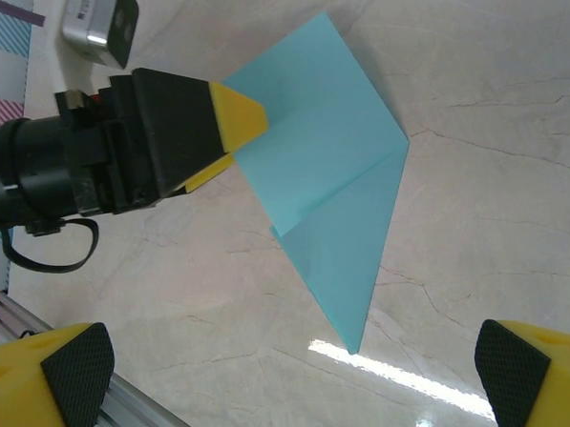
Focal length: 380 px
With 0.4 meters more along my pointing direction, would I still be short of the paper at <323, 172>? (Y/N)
N.
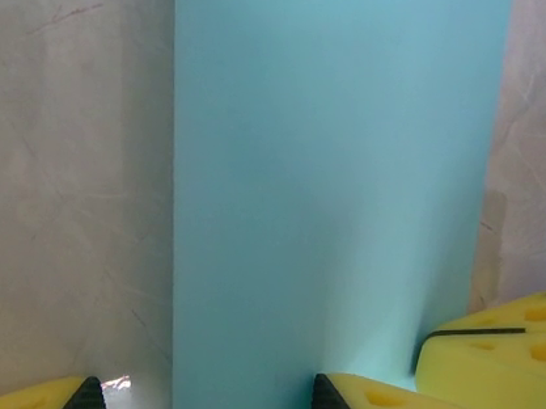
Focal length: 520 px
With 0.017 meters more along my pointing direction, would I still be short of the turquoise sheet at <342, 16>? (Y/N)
Y.
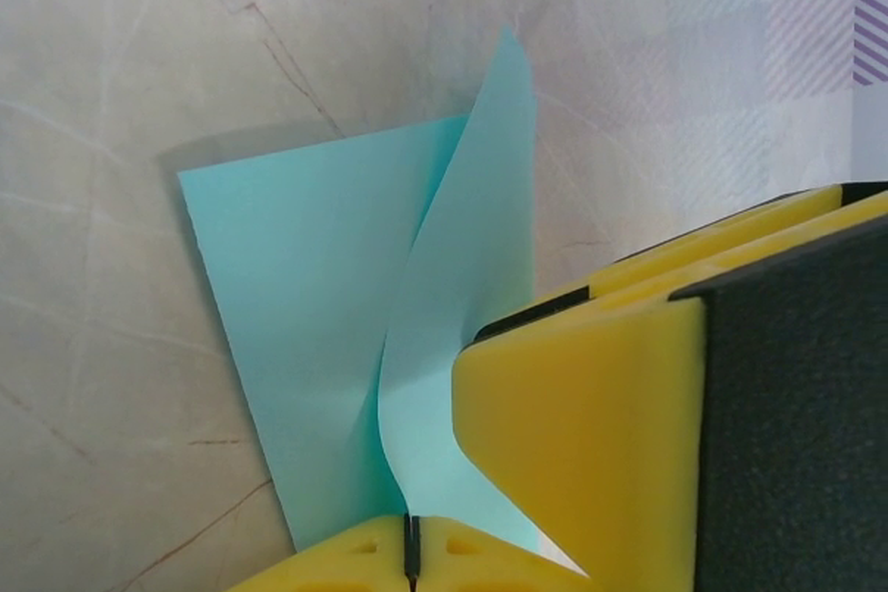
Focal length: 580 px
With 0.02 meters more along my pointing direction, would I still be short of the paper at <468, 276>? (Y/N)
Y.
